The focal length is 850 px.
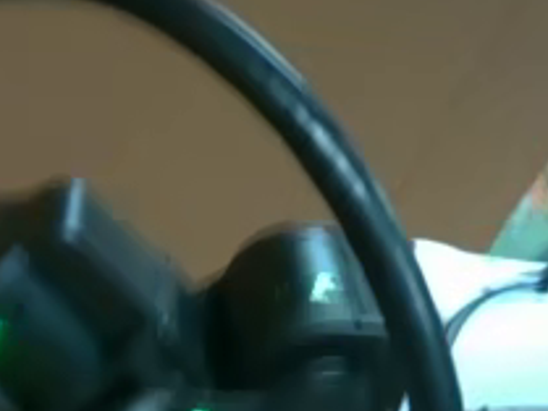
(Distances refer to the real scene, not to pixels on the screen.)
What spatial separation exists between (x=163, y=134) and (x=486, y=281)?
0.638m

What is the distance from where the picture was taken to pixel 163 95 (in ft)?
2.984

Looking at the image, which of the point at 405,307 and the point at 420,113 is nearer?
the point at 405,307

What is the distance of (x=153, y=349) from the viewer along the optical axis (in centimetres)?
30.5

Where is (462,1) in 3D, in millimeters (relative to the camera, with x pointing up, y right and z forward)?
(206, 190, 835)

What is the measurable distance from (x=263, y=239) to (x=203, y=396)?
0.063 meters

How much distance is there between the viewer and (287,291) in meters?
0.310

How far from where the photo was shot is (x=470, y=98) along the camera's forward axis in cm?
88.0

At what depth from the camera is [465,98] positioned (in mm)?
880

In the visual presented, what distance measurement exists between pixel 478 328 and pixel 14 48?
702 millimetres

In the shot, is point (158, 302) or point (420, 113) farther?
point (420, 113)

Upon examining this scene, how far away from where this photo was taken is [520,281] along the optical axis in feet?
1.107

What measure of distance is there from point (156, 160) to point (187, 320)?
0.635m

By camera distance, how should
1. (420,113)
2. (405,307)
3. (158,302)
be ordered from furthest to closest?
(420,113)
(158,302)
(405,307)

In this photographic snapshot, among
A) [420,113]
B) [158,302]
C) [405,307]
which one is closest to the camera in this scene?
[405,307]

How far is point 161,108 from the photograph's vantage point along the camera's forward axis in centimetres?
91.6

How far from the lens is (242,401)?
0.998 feet

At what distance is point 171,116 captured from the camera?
91.9 centimetres

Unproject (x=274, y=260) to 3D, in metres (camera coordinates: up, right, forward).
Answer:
(-0.020, 0.002, 0.325)

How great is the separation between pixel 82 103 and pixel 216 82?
138 mm

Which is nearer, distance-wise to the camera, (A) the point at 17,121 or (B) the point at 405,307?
(B) the point at 405,307

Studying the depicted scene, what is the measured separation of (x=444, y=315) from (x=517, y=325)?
0.032 metres

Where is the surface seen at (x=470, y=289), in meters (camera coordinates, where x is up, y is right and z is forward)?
(-0.033, 0.077, 0.324)
